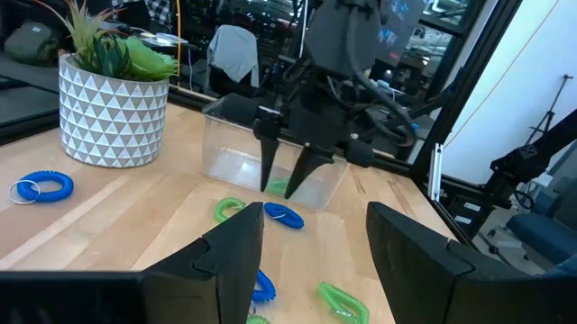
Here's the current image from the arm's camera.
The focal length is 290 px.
- What forward advance puts the fingertips level with the blue coil at (x=29, y=193)? Round it. Tell me briefly.
- Looks like 18 cm.
- What forward advance puts the fingertips level with the white patterned pot at (x=113, y=108)? Round it. Tell me briefly.
- Looks like 27 cm.
- What forward advance puts the fingertips level with the potted plant at (x=114, y=73)? Round it. Tell me briefly.
- Looks like 28 cm.
- Going by the picture from the wrist, should the gripper shift up or shift down to point at the potted plant at (x=114, y=73)? Tell me briefly.
- Up, in its own frame.
